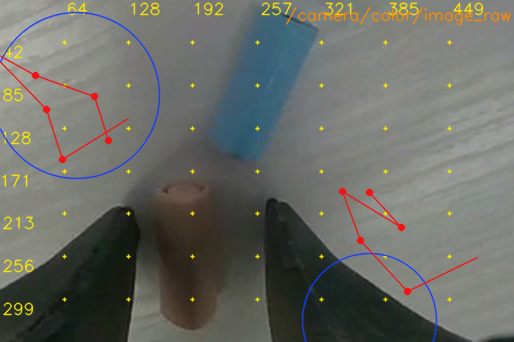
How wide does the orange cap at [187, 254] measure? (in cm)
1.4
